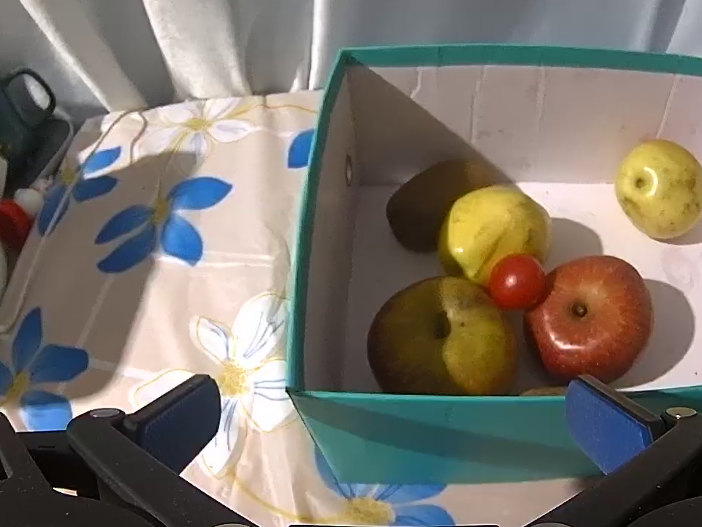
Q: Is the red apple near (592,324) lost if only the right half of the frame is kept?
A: No.
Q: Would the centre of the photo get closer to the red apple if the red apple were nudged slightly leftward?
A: Yes.
